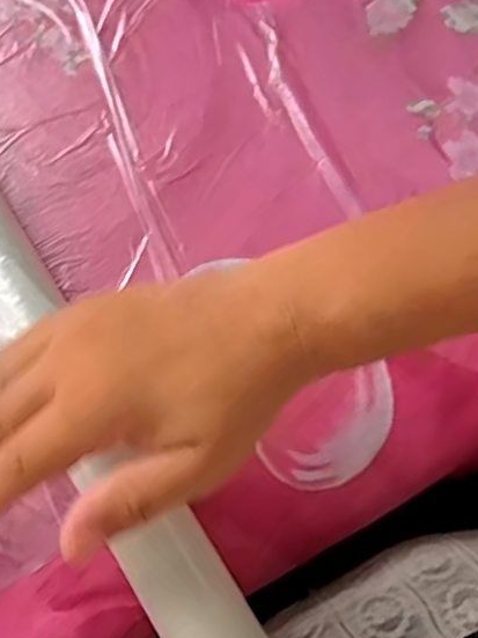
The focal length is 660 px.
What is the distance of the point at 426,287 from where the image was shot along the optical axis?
0.239 meters

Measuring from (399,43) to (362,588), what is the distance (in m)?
0.304

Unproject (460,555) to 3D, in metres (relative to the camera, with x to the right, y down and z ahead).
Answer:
(0.106, 0.115, 0.356)

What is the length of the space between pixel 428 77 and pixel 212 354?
0.264 m

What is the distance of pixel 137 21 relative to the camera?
0.389 m

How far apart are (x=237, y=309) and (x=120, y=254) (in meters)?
0.142

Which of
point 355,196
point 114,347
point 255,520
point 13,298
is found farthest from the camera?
point 355,196

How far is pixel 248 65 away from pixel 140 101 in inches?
2.66

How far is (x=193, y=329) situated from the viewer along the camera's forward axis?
8.86 inches

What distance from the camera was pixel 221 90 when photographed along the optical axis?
15.23 inches

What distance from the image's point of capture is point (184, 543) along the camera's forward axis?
0.976 feet

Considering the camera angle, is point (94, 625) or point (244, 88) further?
point (244, 88)

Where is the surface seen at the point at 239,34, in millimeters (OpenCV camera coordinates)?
(-1, -172, 395)

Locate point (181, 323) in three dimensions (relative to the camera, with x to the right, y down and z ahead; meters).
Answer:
(-0.020, 0.001, 0.226)

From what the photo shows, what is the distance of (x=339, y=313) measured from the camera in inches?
9.17

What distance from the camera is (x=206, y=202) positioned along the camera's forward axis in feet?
1.209

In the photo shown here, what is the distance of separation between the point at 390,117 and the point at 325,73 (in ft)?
0.148

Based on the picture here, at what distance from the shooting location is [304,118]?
38.5 centimetres

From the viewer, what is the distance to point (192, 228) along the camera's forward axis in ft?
1.192

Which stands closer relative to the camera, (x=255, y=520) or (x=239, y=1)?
(x=255, y=520)

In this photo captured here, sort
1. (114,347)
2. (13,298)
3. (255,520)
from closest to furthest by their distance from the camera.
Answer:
(114,347) → (13,298) → (255,520)

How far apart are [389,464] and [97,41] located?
287 millimetres
